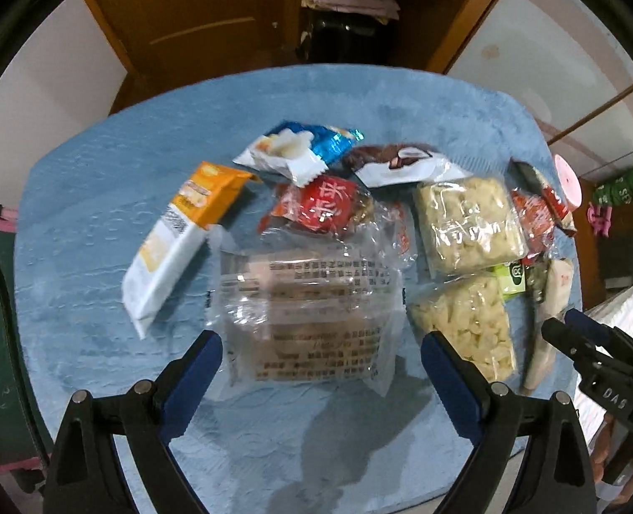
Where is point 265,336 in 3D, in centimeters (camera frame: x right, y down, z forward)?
(-2.6, 3.9, 12.2)

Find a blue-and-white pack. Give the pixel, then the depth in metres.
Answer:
(295, 147), 0.139 metres

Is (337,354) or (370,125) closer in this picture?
(337,354)

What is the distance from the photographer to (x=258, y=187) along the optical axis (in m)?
0.165

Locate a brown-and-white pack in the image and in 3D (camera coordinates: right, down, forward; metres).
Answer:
[400,166], at (0.055, -0.060, 0.155)

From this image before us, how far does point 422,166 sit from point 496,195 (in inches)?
2.24

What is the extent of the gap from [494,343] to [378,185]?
13.2 cm

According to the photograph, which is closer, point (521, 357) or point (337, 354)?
point (337, 354)

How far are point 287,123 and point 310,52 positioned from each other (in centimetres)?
78.5

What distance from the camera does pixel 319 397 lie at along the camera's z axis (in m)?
0.152

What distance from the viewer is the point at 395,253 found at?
152 mm

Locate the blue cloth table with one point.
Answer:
(90, 335)

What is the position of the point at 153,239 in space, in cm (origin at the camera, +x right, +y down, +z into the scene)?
(-10.5, -1.2, 14.2)

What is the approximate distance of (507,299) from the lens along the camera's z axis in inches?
6.45

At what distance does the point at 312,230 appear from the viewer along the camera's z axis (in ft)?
0.447

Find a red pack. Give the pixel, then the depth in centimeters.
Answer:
[321,205], 13.6 centimeters

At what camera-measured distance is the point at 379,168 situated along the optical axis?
157 millimetres

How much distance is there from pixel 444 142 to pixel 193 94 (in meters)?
0.219

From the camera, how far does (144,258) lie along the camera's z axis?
13.9 cm

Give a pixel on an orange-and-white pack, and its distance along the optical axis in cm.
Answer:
[183,235], 13.6 cm

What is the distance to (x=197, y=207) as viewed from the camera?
13.8cm
